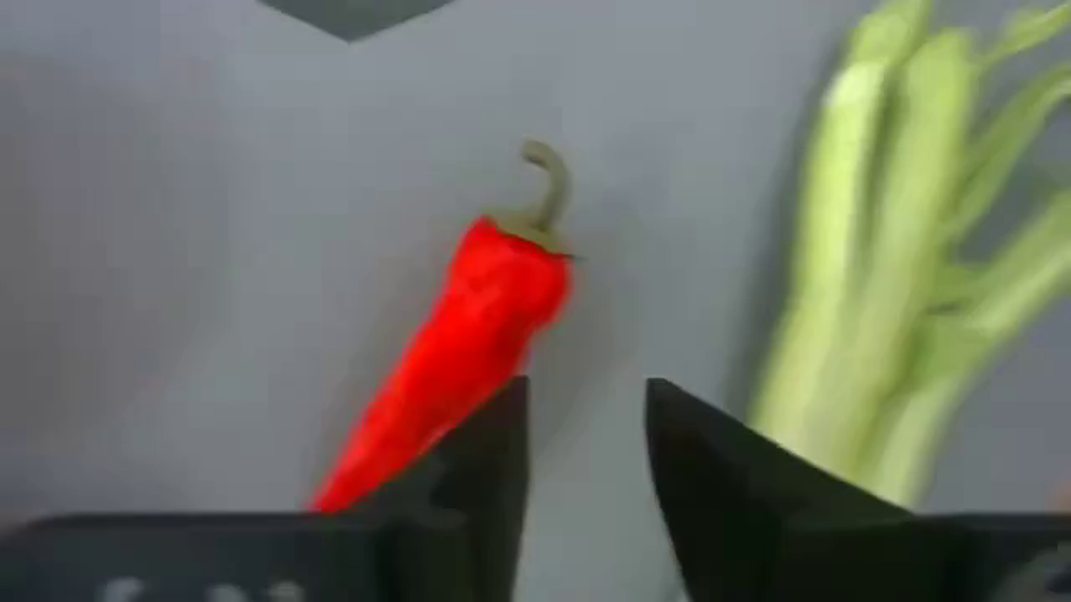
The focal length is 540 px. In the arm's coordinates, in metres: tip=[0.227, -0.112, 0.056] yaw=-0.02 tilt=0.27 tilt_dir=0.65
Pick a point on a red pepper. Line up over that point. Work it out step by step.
Red pepper: at (507, 275)
Where the gripper would land: (538, 341)
Gap right in the image ≈ -0.012 m
Gap up in the image ≈ 0.023 m
Image right, in the arm's axes = (cos(yaw), sin(yaw)) = (cos(-0.02), sin(-0.02)) = (1.000, -0.020)
Image up, in the arm's axes = (-sin(yaw), cos(yaw)) = (0.020, 1.000)
Move = gap right * image right + gap up * image up = -0.012 * (1.000, -0.020) + 0.023 * (0.020, 1.000) = (-0.012, 0.023) m
Goal = tip + move = (0.227, -0.112) + (-0.012, 0.023) = (0.215, -0.089) m
Length of the move = sqrt((-0.012)^2 + 0.023^2) = 0.026 m
Lined up before the move (within 0.02 m)? 0.026 >= 0.02, so no
